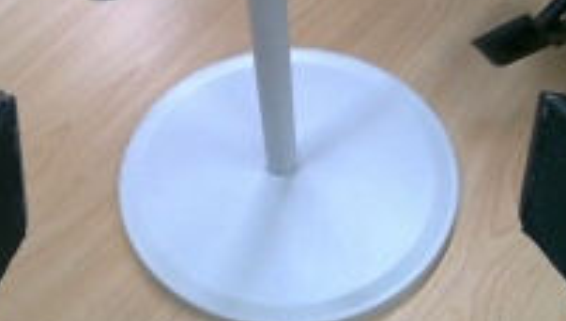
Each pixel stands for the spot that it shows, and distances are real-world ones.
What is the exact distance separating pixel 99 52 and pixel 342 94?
0.653 feet

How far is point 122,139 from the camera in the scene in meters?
0.42

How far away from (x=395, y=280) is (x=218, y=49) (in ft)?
0.74

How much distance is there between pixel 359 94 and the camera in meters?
0.42

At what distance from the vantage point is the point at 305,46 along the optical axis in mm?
467

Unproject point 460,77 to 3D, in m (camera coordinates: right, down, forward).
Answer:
(0.122, -0.059, 0.440)

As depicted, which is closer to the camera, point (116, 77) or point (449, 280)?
point (449, 280)

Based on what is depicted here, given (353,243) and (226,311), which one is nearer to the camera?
(226,311)

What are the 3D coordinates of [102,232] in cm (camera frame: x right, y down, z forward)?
(-11.3, 4.5, 37.8)

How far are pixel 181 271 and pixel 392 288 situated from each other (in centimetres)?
11.5

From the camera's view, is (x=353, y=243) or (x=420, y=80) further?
(x=420, y=80)

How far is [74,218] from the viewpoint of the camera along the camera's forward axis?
385 mm

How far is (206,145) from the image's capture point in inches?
15.93

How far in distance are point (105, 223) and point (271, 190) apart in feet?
0.35

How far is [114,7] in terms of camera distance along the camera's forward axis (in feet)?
1.68

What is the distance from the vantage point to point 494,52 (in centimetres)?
38.4

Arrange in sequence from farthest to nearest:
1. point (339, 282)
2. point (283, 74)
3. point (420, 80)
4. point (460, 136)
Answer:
point (420, 80)
point (460, 136)
point (339, 282)
point (283, 74)

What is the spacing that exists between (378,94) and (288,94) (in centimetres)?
11.1

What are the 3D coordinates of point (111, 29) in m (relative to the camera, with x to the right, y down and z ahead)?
(-0.144, -0.109, 0.492)

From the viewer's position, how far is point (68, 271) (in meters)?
0.36

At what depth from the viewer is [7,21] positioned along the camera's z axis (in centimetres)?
50.7

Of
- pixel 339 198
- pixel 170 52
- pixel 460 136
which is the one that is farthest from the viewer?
pixel 170 52

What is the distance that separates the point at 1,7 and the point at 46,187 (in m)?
0.22
